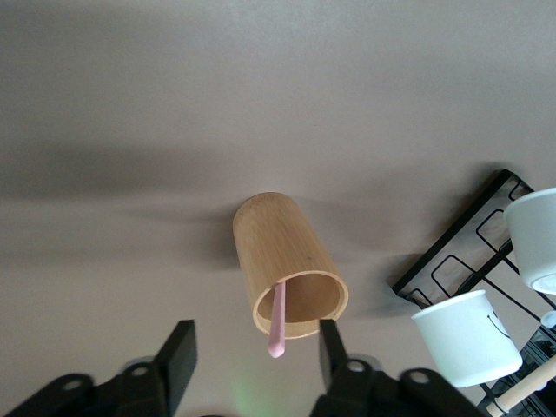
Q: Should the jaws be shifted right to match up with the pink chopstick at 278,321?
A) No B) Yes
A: B) Yes
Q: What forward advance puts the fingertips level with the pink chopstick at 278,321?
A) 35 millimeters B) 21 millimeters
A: A) 35 millimeters
